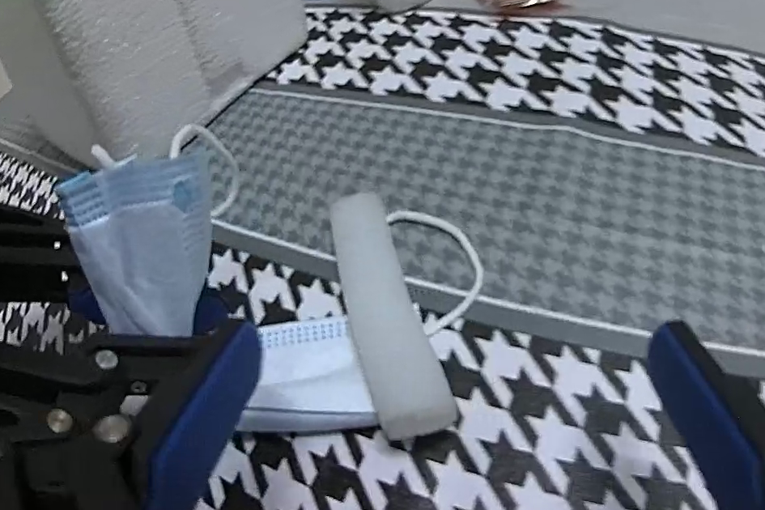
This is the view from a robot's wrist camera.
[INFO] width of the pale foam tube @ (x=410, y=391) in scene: 22 mm.
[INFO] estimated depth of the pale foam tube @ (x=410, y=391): 133 mm.
